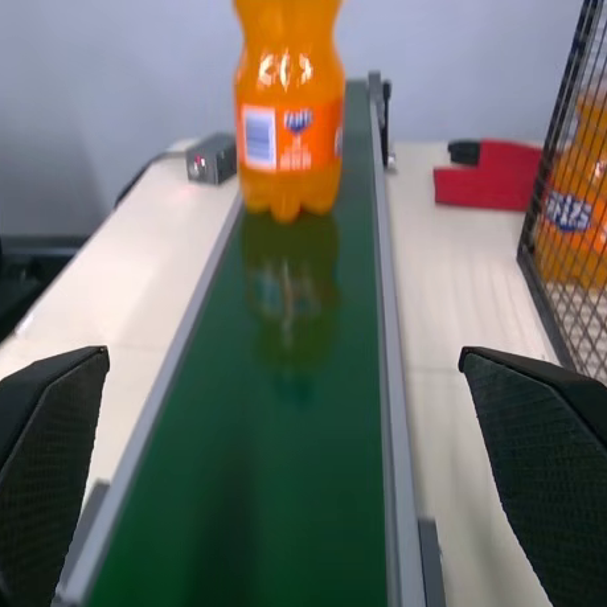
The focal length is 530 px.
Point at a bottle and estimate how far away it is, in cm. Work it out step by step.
Position in the image: (291, 76)
Edges: (236, 112), (343, 110)
Size in pixels = sqrt((343 - 236)^2 + (112 - 110)^2) = 107 px
Actual size ≈ 6.1 cm
Depth = focal length * actual size / size in pixels = 530 * 6.1 / 107 = 30.2 cm
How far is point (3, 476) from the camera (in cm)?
5.9
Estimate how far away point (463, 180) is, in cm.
48.9
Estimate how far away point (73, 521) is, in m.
0.080
